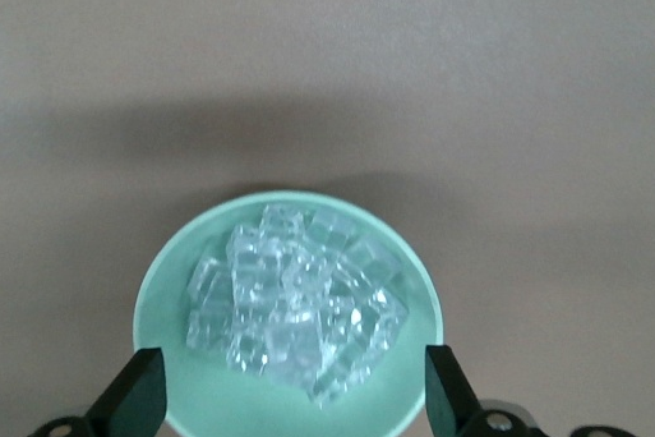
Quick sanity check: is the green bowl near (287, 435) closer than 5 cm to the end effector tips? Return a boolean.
False

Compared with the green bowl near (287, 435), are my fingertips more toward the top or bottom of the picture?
Top

